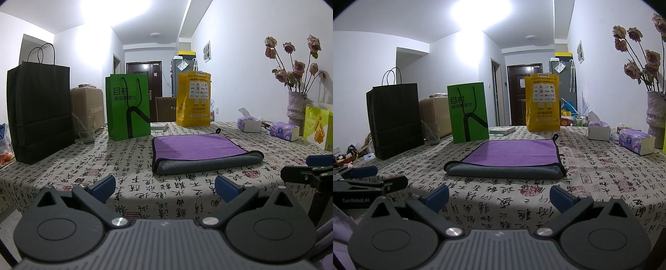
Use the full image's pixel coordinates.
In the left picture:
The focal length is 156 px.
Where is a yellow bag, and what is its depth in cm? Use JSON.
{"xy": [193, 99], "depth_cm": 80.4}
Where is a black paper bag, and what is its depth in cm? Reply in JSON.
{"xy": [41, 112], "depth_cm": 38.6}
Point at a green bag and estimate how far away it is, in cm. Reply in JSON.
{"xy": [128, 106], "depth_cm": 60.7}
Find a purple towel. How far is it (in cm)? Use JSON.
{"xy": [196, 146], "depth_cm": 50.9}
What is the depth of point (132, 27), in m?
3.07
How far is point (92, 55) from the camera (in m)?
2.61
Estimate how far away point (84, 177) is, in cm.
31.5
